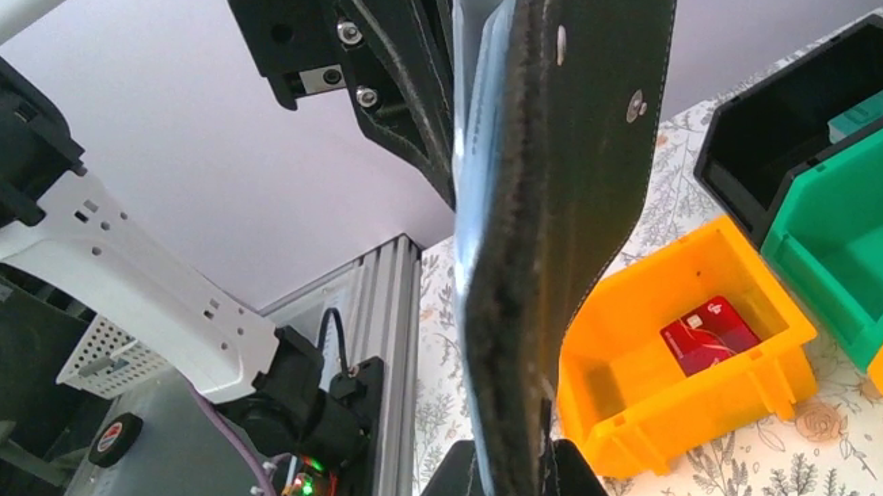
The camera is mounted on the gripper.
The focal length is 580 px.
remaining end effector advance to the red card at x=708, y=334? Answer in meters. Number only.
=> 0.292
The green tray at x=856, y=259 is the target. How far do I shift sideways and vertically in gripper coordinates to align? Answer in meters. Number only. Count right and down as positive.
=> [0.241, 0.105]
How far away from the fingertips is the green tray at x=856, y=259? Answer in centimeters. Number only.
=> 41.1
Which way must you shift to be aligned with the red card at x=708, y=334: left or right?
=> right
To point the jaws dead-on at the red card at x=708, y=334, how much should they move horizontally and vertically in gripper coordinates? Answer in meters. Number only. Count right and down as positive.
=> [0.135, 0.156]
